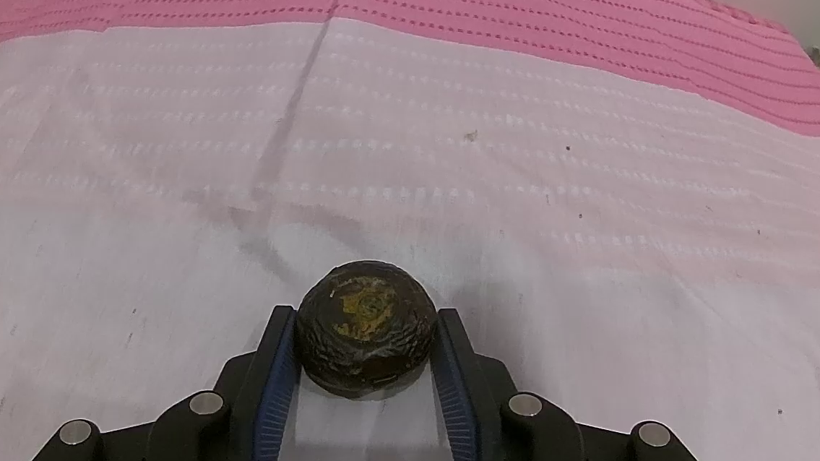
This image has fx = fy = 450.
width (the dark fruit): 4 centimeters.
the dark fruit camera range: 10 centimeters.
